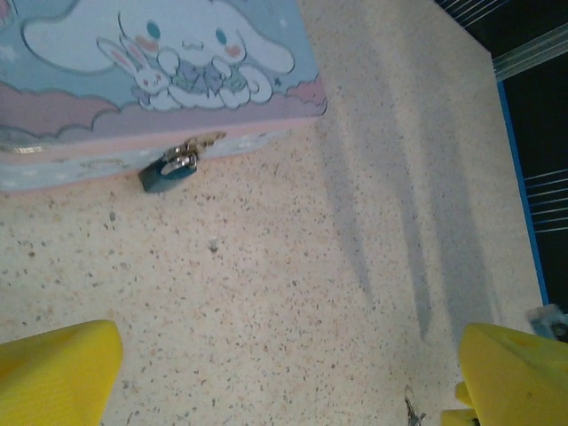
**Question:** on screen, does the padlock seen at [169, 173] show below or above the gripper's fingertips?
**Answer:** above

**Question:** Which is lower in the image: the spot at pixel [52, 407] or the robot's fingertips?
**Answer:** the spot at pixel [52, 407]

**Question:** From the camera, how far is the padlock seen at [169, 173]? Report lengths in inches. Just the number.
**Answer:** 7.4

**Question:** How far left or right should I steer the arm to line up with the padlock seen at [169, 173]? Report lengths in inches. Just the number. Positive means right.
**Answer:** -2.6

